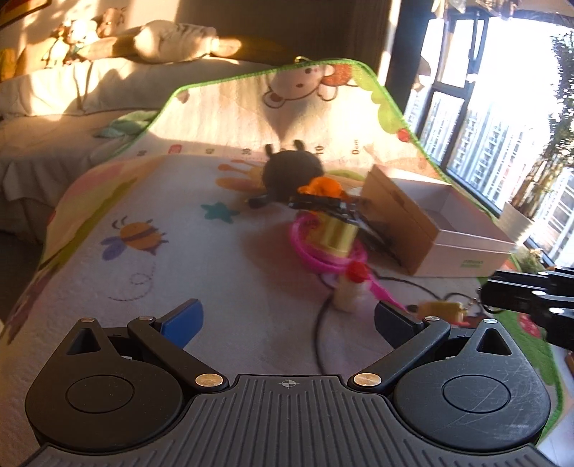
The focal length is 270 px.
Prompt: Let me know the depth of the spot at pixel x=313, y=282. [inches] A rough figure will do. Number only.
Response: 10

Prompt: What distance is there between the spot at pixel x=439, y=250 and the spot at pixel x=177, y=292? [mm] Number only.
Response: 279

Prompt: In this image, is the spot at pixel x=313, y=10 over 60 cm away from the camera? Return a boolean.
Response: True

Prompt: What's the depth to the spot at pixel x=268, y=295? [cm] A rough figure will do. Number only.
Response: 23

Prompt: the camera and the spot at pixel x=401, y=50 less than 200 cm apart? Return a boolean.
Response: True

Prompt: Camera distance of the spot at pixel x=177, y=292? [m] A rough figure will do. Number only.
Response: 0.20

